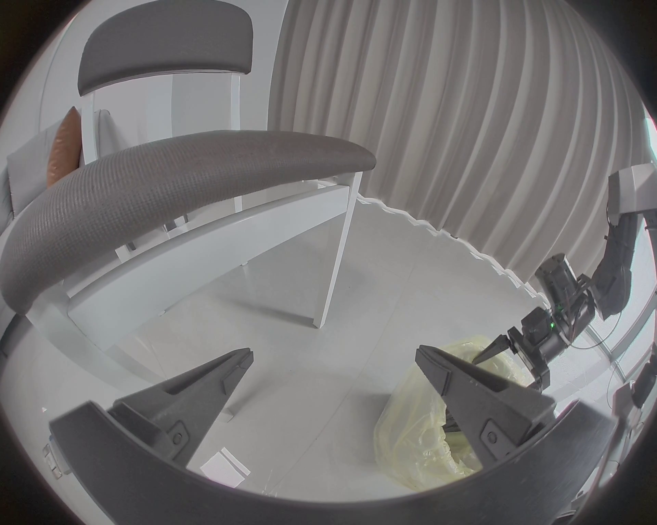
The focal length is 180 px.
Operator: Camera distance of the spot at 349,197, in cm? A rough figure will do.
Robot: 26 centimetres
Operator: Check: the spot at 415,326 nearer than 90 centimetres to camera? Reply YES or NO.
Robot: YES
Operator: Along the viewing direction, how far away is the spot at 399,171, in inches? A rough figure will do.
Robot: 44 inches
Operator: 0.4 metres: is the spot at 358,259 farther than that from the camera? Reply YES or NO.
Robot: YES
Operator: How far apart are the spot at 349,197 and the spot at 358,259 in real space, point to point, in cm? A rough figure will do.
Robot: 54 centimetres
